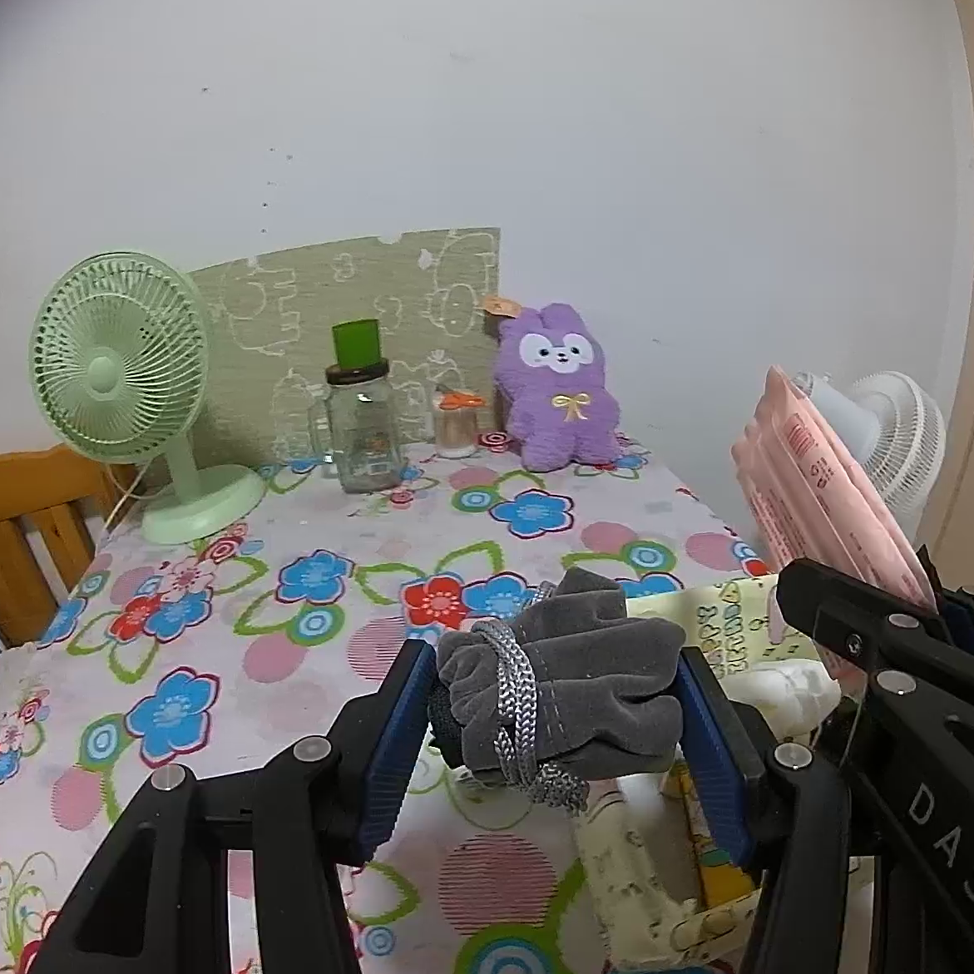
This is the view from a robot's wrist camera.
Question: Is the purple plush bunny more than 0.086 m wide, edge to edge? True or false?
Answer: true

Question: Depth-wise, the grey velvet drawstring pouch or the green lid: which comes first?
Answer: the grey velvet drawstring pouch

